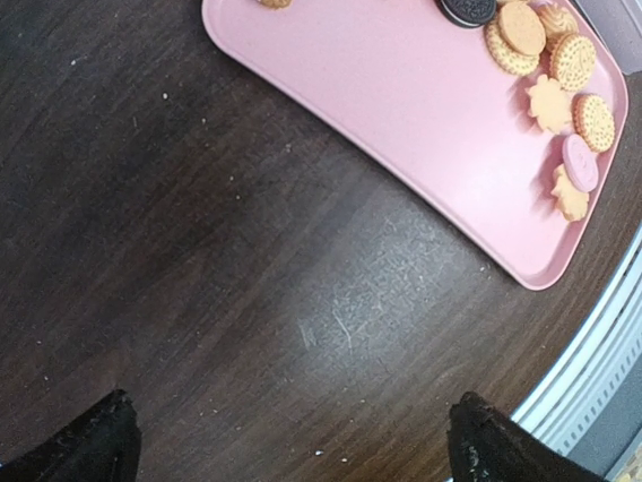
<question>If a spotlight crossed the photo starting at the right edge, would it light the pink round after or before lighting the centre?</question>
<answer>before</answer>
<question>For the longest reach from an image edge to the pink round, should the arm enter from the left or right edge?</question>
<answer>left</answer>
